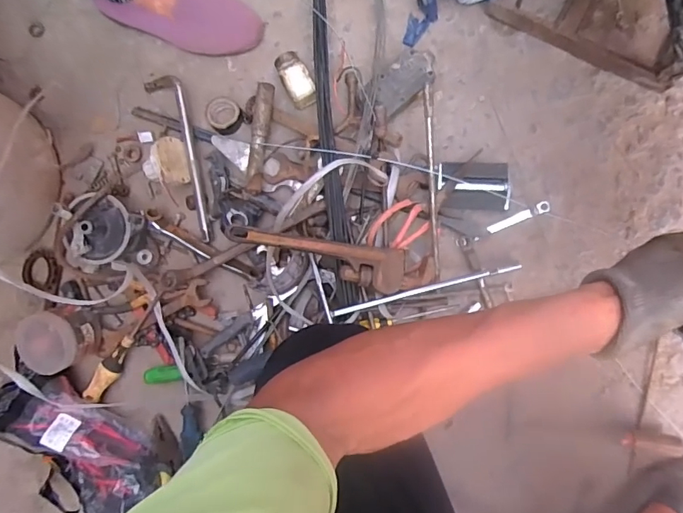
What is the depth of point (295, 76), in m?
0.68
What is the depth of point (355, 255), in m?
0.62
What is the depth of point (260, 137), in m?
0.67
